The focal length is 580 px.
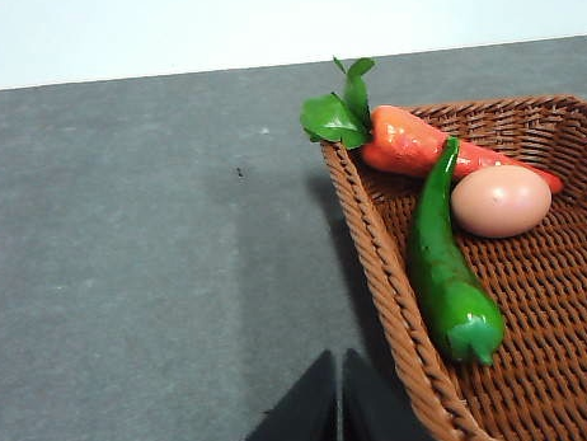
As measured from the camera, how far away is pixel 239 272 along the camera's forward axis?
370mm

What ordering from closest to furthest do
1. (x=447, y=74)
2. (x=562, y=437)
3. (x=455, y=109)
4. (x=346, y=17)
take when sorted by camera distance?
(x=562, y=437) → (x=455, y=109) → (x=447, y=74) → (x=346, y=17)

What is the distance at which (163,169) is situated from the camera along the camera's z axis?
1.660 ft

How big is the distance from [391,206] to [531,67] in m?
0.389

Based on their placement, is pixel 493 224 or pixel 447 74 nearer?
pixel 493 224

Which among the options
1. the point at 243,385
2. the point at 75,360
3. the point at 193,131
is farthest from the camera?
the point at 193,131

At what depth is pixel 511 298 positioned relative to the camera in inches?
12.10

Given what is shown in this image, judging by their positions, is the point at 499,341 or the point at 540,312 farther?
the point at 540,312

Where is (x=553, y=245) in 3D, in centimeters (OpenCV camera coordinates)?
(16.0, 1.6, 34.5)

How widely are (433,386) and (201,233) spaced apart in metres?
0.252

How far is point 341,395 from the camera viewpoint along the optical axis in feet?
0.892

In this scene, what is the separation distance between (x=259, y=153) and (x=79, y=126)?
0.205 metres

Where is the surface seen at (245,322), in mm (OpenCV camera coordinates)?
(-27, 58, 328)

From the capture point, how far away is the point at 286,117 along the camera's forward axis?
1.944ft

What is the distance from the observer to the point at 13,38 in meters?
0.693

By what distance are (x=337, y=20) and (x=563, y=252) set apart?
0.486 meters

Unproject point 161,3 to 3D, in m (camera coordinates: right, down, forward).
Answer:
(-0.152, -0.253, 0.691)

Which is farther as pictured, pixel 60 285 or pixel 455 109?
pixel 455 109

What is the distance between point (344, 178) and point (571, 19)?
0.616 m

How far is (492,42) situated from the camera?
768 mm

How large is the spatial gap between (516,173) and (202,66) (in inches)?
19.49

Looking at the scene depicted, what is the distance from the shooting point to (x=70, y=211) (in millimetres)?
455

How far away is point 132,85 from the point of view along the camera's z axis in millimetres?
712
